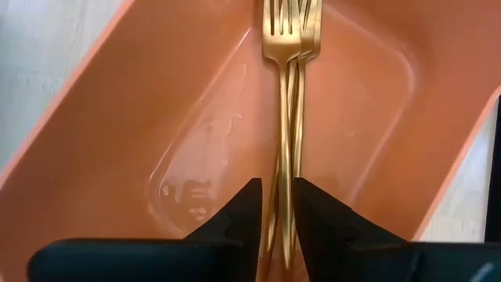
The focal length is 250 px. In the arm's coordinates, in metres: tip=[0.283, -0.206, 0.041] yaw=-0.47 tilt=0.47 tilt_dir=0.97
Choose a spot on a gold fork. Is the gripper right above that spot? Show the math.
Gold fork: pixel (280, 23)
Spot straight below the gripper: (265, 183)
Error right in the image ≈ 0.008 m
Error up in the image ≈ 0.094 m
Image right, in the arm's axes = (cos(yaw), sin(yaw)) = (cos(-0.47), sin(-0.47)) = (0.892, -0.453)
Image up, in the arm's axes = (-sin(yaw), cos(yaw)) = (0.453, 0.892)
Move = error right × image right + error up × image up = 0.008 × (0.892, -0.453) + 0.094 × (0.453, 0.892) = (0.050, 0.080) m
Goal = tip + move = (0.283, -0.206) + (0.050, 0.080) = (0.333, -0.126) m
Distance to move = √(0.050² + 0.080²) = 0.094 m
Lined up (within 0.02 m)? 0.094 ≥ 0.02, so no
